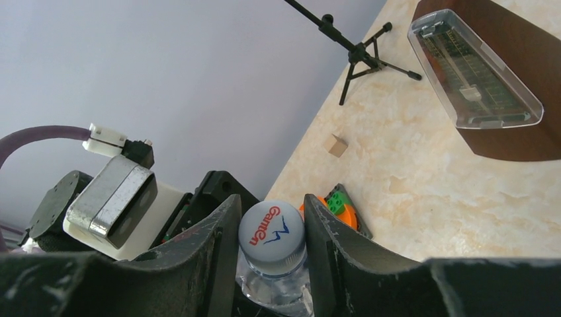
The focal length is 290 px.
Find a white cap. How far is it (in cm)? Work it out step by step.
Position in the image: (271, 237)
Edges: (269, 200), (273, 275)
Apparent span = √((273 - 269)² + (275 - 200)²) = 75 px
Real span ≈ 3.2 cm
Distance from the camera = focal length · real span / apparent span = 290 · 3.2 / 75 = 12.4 cm
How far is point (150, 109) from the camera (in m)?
0.642
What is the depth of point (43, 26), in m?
0.528
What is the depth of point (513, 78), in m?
0.239
